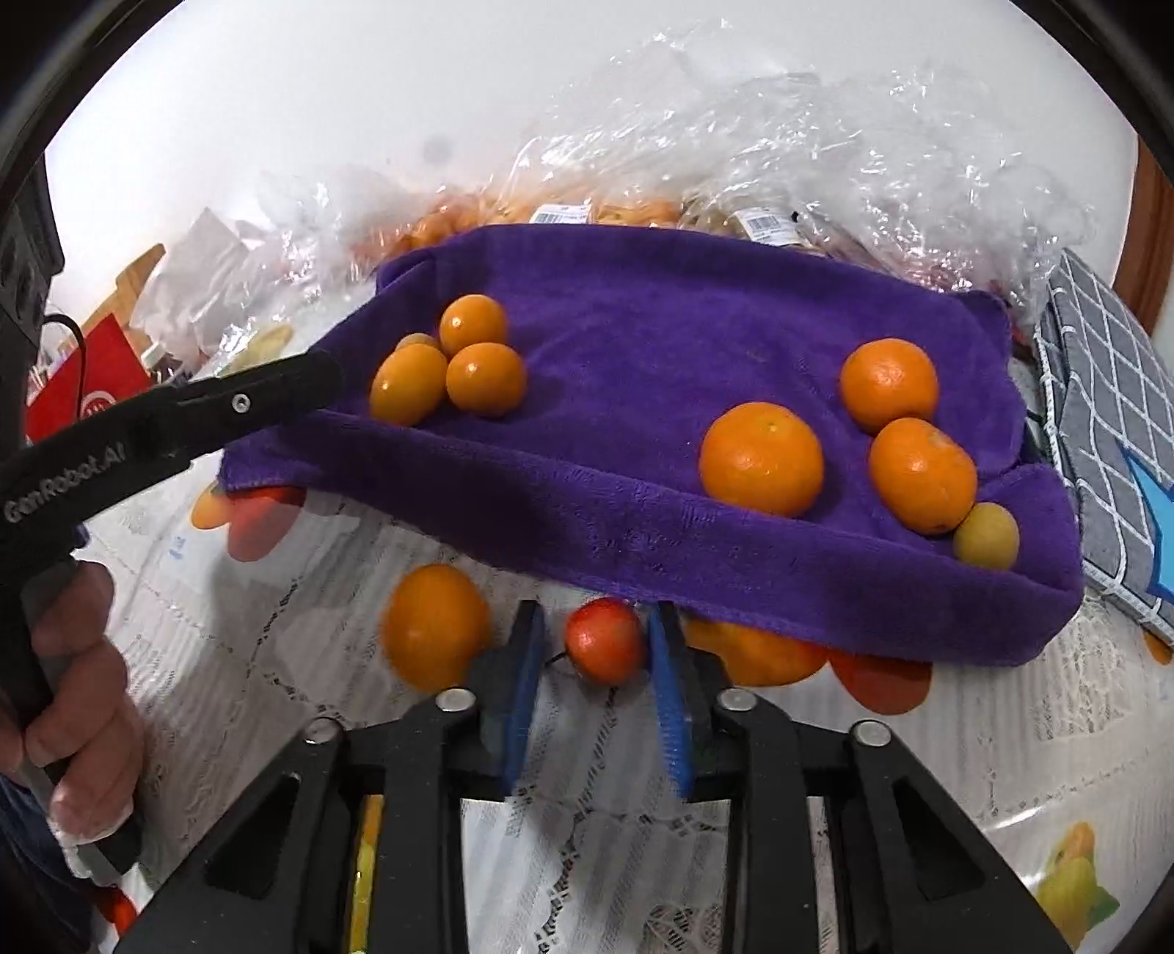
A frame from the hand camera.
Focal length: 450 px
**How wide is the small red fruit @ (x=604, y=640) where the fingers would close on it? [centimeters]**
1.9 centimeters

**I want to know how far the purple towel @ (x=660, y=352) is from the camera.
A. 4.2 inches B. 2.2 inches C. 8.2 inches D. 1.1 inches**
C. 8.2 inches

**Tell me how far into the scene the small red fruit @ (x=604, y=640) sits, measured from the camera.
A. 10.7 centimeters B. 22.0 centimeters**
A. 10.7 centimeters

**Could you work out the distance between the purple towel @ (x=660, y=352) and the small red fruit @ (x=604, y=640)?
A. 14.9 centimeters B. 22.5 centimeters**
A. 14.9 centimeters

